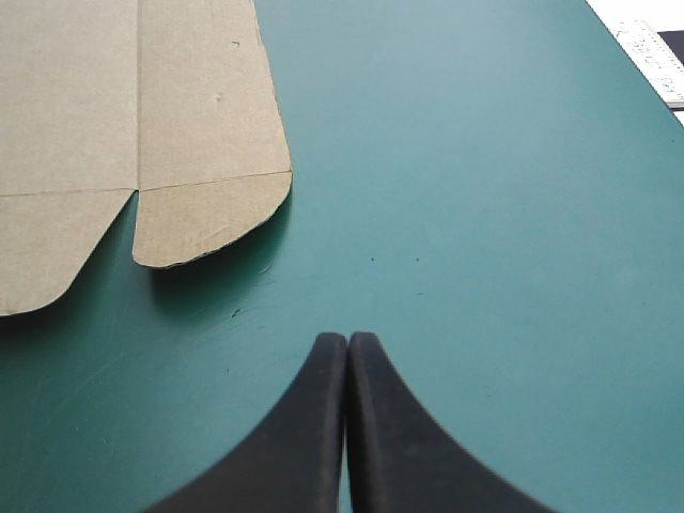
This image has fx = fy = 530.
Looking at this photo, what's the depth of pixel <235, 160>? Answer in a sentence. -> In this image, the depth of pixel <235, 160> is roughly 34.7 cm.
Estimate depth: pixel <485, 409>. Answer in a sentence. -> In camera coordinates, pixel <485, 409> has a depth of 24.9 cm.
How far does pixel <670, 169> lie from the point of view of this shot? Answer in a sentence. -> The distance from the camera to pixel <670, 169> comes out to 35.6 cm.
